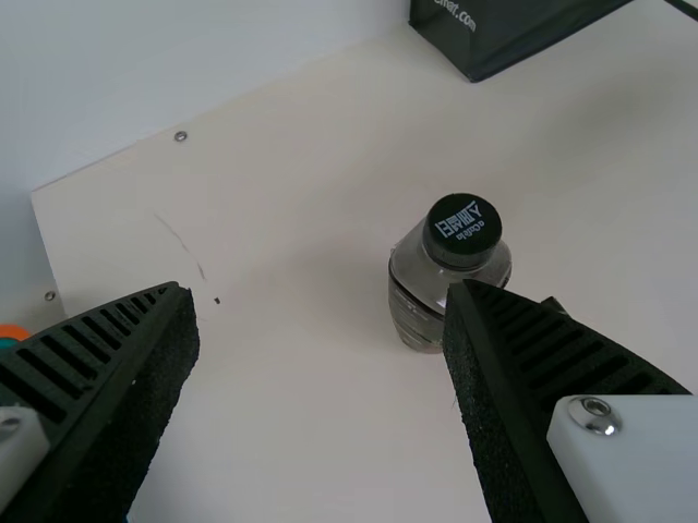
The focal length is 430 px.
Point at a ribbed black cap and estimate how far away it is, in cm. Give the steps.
Pixel: (461, 234)
Edge pixels: (444, 266), (478, 198)
Apparent size = √((478 - 444)² + (266 - 198)²) = 76 px
True size ≈ 4.1 cm
Depth = focal length × true size / apparent size = 430 × 4.1 / 76 = 23.2 cm
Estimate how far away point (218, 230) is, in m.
0.420
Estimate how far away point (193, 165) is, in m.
0.455
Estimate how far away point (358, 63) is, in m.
0.507
